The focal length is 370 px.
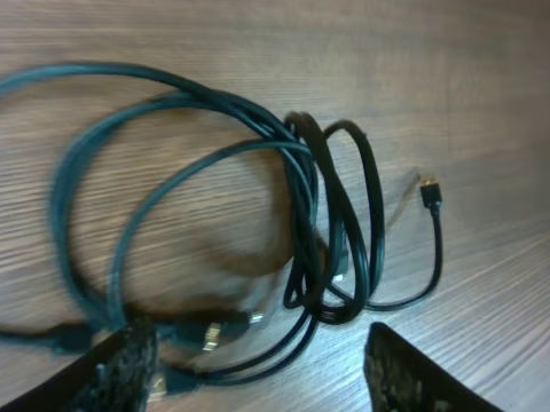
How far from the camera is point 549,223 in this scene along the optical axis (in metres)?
0.461

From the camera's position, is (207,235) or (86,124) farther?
(207,235)

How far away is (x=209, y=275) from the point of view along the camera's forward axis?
0.742 feet

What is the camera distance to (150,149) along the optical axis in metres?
0.204

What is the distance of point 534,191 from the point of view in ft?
1.438

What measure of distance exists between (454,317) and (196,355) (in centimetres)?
26.4

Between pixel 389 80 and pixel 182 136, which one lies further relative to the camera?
pixel 389 80

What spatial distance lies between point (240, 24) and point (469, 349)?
0.373 m

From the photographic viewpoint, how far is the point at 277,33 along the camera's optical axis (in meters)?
0.245

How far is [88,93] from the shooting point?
187 mm

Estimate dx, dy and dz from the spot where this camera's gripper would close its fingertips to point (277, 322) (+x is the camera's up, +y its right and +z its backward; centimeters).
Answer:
(-4.6, 0.5, -16.0)

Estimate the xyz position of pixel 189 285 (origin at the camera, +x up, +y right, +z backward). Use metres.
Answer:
(-0.047, -0.051, -0.220)

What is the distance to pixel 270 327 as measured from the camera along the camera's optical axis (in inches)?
9.93

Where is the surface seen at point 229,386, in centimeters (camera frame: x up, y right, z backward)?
(-11.5, -2.9, -23.6)

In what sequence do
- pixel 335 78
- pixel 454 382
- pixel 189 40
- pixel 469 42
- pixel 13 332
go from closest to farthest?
pixel 454 382 → pixel 13 332 → pixel 189 40 → pixel 335 78 → pixel 469 42

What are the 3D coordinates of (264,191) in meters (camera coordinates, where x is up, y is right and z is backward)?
(0.009, -0.007, -0.245)

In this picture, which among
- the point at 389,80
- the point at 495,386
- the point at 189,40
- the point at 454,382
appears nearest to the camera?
the point at 454,382

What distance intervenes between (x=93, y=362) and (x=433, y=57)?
353mm

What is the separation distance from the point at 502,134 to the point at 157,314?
0.383 metres

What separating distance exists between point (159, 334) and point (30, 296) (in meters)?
0.069

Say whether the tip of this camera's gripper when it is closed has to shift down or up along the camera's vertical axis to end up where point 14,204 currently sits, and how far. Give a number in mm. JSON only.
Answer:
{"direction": "up", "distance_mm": 35}

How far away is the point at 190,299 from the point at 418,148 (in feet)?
0.753

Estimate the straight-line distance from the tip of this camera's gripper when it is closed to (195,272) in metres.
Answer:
0.134

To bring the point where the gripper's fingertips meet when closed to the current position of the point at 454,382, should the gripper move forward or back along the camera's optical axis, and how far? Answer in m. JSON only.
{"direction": "back", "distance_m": 0.031}

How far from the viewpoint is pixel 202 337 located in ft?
0.738

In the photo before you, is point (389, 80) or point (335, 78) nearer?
point (335, 78)

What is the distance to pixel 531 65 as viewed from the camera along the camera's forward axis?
0.419m
